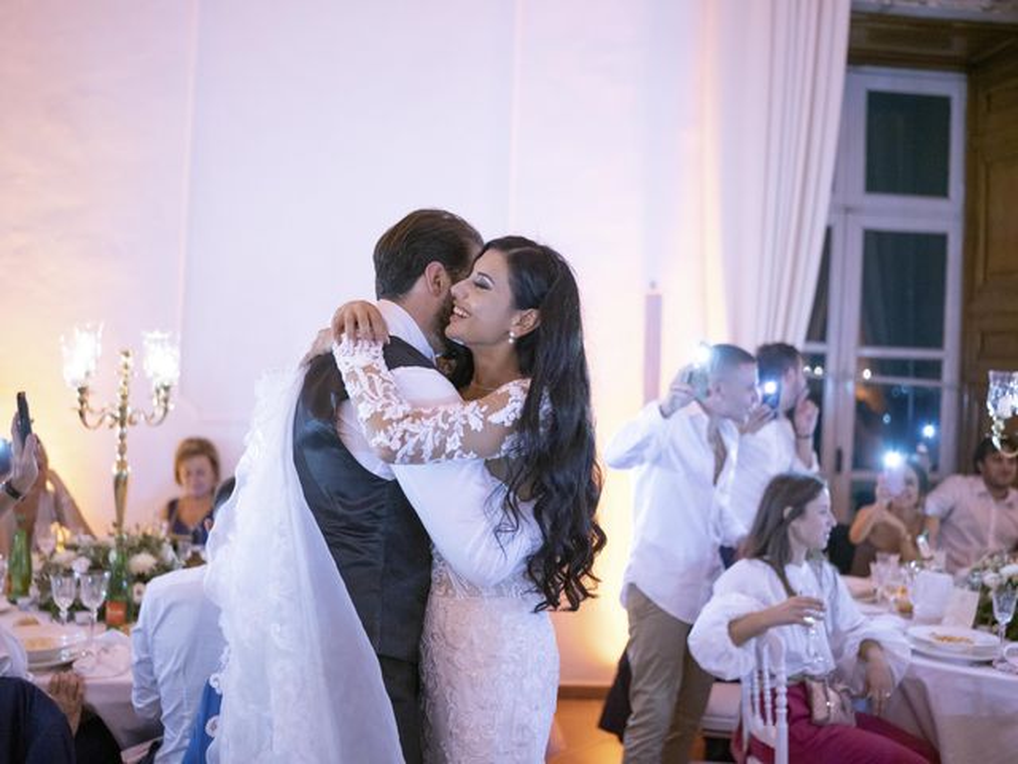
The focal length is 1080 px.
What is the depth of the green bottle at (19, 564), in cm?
365.2
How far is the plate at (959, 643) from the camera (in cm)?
348.2
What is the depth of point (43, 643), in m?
2.959
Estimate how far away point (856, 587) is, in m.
4.418
